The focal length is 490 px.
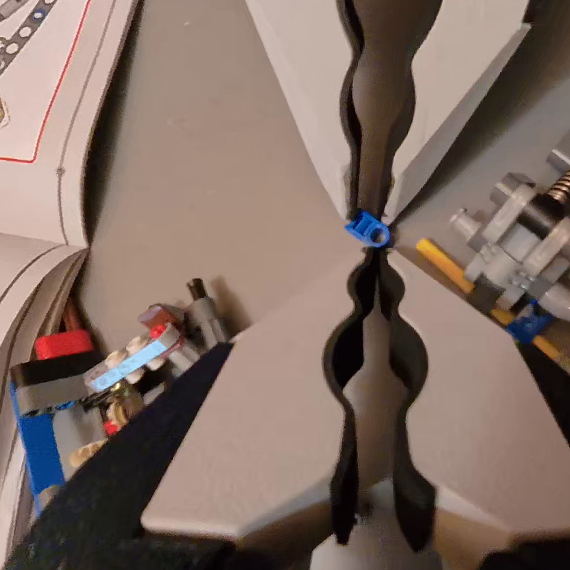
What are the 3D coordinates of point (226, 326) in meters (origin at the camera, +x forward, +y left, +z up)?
(0.167, 0.017, -0.014)

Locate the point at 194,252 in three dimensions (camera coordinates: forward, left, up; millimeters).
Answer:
(176, 29, 10)

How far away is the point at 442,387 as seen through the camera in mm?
82

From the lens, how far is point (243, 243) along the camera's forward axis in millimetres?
170

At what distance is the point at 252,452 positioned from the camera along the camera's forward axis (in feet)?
0.25

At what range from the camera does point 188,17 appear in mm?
192

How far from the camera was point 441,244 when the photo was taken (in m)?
0.14

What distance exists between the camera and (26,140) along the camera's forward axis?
19.5 cm

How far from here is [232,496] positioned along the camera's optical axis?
0.07 metres

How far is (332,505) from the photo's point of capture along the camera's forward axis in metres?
0.07

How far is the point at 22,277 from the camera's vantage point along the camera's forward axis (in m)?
0.18
